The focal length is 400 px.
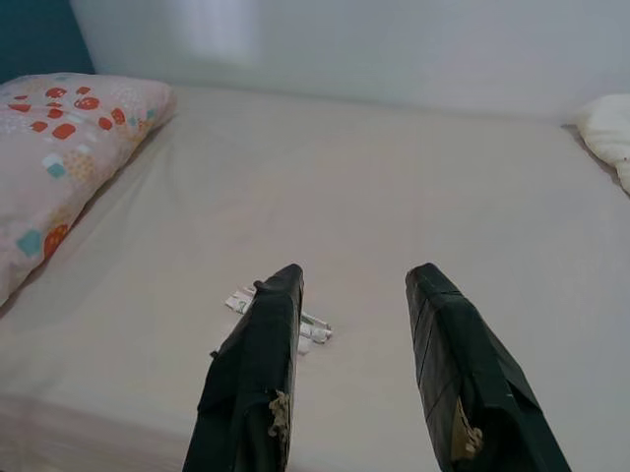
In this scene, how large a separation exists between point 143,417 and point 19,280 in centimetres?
28.5

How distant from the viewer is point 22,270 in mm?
552

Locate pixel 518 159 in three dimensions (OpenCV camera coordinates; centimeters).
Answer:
(41.9, -14.5, 82.0)

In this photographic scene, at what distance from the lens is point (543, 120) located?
0.952 metres

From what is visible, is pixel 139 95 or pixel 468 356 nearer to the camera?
pixel 468 356

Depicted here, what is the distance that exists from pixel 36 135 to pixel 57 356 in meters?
0.366

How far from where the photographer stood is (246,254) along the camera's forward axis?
24.24 inches

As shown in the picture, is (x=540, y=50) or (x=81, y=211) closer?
(x=81, y=211)

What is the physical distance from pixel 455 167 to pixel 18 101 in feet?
2.657

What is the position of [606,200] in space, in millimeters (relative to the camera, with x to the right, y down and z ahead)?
(528, -54, 719)

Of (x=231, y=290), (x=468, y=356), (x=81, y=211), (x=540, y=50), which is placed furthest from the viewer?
(x=540, y=50)

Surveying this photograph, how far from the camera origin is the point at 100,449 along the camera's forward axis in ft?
1.493

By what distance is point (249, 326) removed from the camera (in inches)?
2.88

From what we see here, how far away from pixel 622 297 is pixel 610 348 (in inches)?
3.86

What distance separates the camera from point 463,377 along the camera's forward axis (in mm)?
66

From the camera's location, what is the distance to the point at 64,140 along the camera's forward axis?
66.1 cm

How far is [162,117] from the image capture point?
0.909 metres

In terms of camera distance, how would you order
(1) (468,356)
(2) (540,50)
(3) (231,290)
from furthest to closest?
1. (2) (540,50)
2. (3) (231,290)
3. (1) (468,356)

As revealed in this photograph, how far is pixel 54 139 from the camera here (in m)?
0.651

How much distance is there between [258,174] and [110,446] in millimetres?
503

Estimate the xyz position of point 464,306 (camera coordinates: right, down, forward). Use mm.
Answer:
(29, 15, 79)

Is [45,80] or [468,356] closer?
[468,356]

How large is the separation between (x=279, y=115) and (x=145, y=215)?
421 mm
